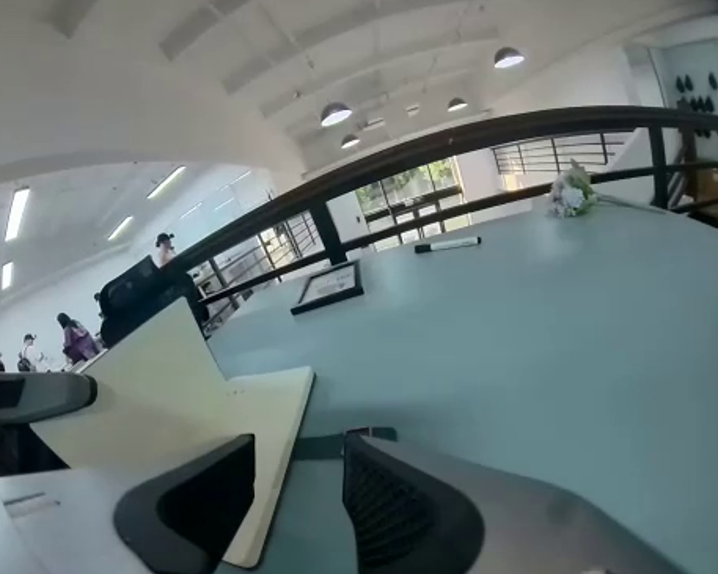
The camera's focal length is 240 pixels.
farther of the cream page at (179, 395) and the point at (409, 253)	point at (409, 253)
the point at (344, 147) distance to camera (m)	5.94
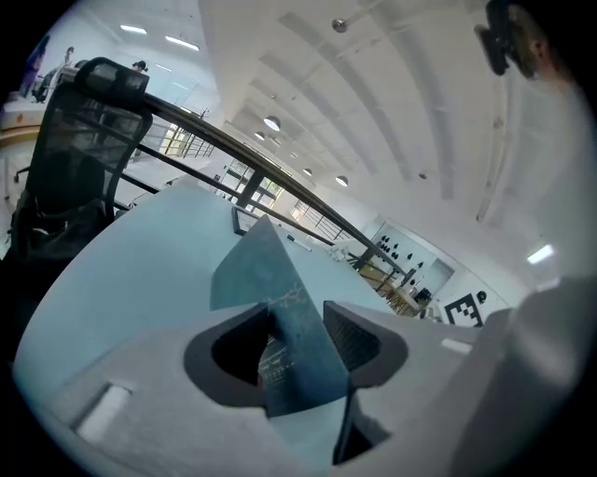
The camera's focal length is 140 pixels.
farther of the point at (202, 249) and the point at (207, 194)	point at (207, 194)
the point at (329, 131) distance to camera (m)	4.13
